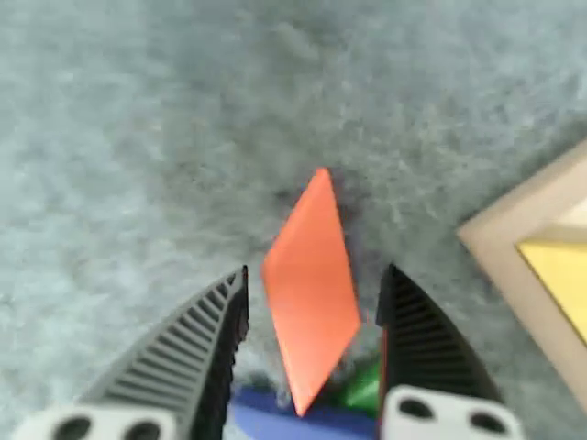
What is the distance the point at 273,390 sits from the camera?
0.467 feet

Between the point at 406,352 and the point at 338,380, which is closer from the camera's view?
the point at 406,352

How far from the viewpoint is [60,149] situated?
125mm

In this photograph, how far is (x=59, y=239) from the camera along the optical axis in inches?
5.25

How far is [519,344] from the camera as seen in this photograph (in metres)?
0.133

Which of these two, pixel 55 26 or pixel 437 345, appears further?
pixel 55 26

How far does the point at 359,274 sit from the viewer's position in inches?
5.10

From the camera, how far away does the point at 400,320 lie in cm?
10.0

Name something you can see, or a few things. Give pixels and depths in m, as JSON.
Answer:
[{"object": "orange parallelogram", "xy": [311, 284], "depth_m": 0.113}]

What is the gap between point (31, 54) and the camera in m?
0.117

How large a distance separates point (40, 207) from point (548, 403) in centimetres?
17.7

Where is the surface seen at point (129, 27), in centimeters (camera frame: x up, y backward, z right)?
(5.3, -11.3, -4.4)

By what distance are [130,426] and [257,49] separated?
93mm

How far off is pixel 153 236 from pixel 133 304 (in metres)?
0.026

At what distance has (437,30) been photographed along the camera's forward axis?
0.354 feet

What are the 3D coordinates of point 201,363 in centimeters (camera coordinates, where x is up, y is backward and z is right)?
(-3.0, -8.7, -1.9)

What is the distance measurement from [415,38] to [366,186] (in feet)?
0.134

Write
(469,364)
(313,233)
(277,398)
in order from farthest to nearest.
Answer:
1. (277,398)
2. (313,233)
3. (469,364)
